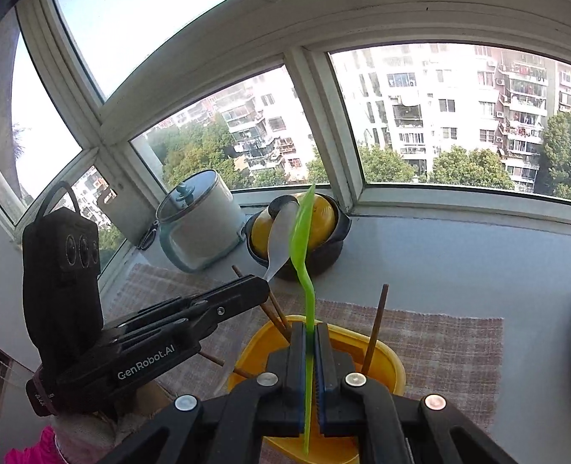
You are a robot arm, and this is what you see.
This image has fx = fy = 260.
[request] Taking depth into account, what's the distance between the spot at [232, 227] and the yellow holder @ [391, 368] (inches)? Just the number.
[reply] 17.7
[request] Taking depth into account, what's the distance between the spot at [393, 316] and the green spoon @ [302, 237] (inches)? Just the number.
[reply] 10.5
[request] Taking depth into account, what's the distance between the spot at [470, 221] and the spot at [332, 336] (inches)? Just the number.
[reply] 13.9
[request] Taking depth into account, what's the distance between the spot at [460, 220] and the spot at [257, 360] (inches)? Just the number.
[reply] 16.1
